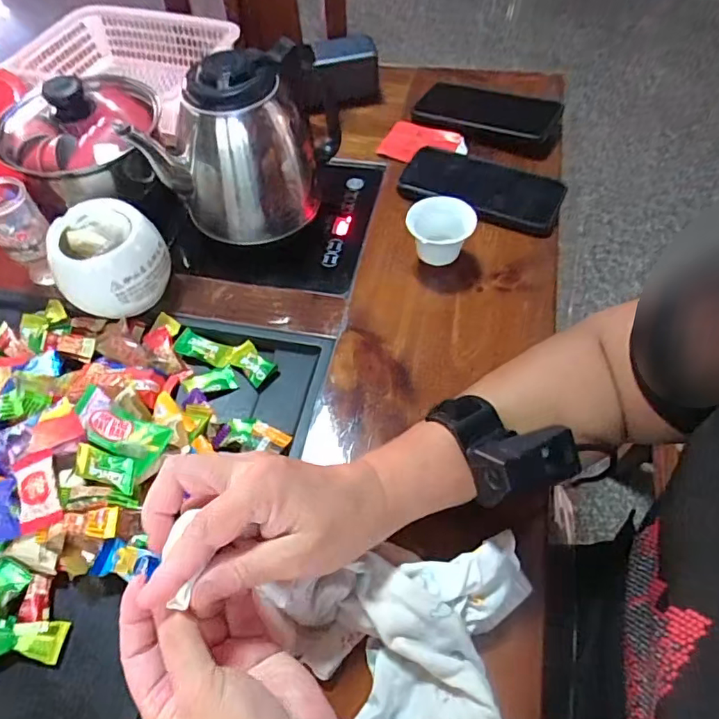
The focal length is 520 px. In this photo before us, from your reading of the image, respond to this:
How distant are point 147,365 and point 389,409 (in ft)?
0.710

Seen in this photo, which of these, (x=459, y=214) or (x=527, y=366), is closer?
(x=527, y=366)

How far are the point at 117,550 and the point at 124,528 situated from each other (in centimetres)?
2.1

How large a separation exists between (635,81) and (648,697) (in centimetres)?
245.6

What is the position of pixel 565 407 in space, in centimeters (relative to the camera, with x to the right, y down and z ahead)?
(13.6, 3.3, 35.0)

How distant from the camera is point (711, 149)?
2024 mm

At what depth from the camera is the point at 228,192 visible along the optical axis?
52.6 centimetres

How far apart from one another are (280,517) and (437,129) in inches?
21.07

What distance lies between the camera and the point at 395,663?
0.304m

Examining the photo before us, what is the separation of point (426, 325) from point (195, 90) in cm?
27.6

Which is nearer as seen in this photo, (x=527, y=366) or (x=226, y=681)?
(x=226, y=681)

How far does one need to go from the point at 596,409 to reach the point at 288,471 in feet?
0.674

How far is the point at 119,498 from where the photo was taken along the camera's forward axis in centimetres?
36.7

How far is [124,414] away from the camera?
0.390 metres

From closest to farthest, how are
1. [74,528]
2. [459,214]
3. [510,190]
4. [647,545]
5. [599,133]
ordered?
1. [647,545]
2. [74,528]
3. [459,214]
4. [510,190]
5. [599,133]

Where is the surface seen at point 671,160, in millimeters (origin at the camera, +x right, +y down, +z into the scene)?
(1083, -681, 1947)

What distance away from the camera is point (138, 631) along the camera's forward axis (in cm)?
26.5

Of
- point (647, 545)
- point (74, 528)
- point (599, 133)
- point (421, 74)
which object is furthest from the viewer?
point (599, 133)

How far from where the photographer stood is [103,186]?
0.522m

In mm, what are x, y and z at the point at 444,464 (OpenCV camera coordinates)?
(52, 65, 317)

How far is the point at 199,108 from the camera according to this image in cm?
45.6

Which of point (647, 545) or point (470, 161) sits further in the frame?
point (470, 161)

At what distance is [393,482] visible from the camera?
0.304 meters
